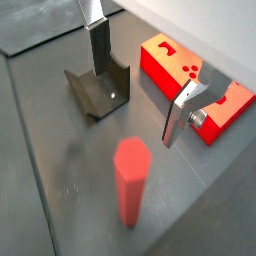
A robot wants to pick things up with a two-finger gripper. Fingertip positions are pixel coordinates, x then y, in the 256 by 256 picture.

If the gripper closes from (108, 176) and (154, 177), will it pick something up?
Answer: Yes

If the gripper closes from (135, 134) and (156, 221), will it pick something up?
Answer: Yes

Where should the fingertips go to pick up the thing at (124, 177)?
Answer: [[106, 173], [157, 178]]

